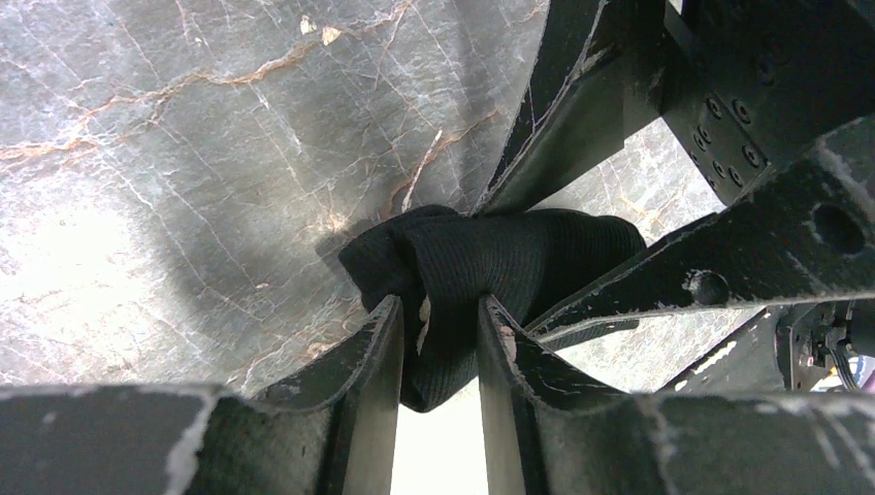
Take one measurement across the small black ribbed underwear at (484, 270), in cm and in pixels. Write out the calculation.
True size ≈ 5.3 cm
Opposite edges: (434, 204), (526, 324)
Apparent size = √((526 − 434)² + (324 − 204)²) = 151 px
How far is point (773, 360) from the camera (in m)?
0.323
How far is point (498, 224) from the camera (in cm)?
14.6
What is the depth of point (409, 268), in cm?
14.0
